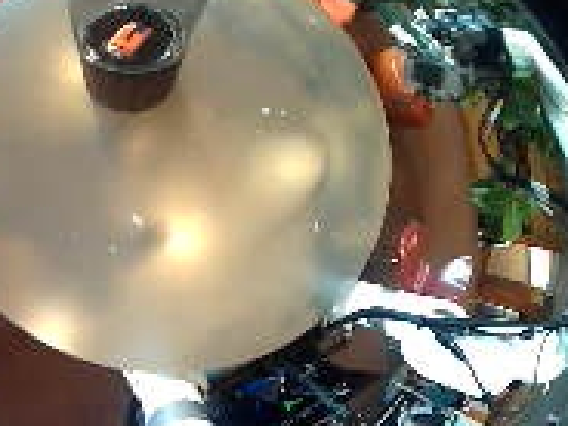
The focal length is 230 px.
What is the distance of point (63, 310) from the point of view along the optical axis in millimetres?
175

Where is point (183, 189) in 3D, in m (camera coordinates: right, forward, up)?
(-0.128, 0.288, 0.035)

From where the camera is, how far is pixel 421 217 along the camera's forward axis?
8.395ft

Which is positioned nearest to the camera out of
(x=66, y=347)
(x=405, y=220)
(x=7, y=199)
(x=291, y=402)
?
(x=7, y=199)

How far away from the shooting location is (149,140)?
26.5cm

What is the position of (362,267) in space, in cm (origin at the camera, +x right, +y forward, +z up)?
(18.1, 52.1, -11.3)

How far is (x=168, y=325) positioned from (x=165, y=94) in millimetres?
313

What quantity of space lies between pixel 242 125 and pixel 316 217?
0.201 metres

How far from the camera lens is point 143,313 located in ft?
0.784

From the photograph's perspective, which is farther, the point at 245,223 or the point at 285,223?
the point at 285,223

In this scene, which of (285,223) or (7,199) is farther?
(285,223)

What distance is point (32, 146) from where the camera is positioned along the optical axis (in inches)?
6.73

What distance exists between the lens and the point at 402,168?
2286 mm

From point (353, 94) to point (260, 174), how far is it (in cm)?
34.4

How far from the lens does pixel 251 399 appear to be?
1.344 ft

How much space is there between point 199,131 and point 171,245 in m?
0.164

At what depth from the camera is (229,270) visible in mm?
322

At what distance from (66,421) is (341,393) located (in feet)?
4.216

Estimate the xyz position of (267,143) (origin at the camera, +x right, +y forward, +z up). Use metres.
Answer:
(-0.023, 0.375, 0.111)

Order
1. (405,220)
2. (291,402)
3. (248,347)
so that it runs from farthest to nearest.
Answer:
(405,220) > (291,402) > (248,347)

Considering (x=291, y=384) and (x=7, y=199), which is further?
(x=291, y=384)

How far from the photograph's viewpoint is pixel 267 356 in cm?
41.5

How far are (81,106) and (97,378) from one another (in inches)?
44.45
